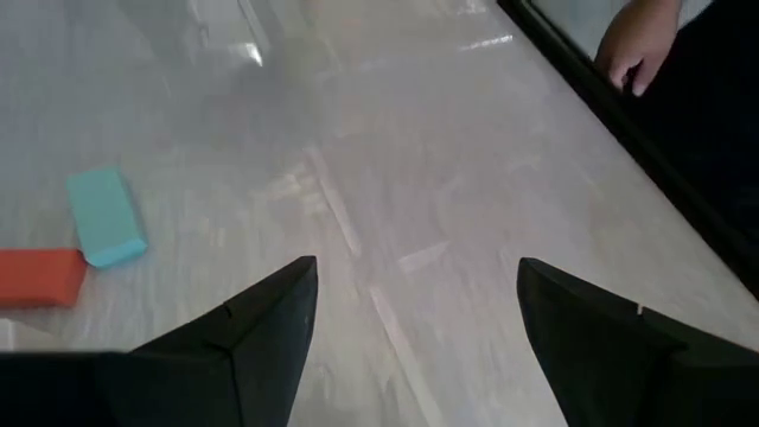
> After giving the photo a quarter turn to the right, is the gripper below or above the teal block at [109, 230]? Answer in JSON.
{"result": "below"}
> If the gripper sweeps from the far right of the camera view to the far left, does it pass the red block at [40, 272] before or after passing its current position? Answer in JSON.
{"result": "after"}
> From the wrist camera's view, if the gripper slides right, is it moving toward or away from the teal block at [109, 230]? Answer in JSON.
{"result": "away from"}
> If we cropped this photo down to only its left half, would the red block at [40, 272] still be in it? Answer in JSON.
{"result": "yes"}
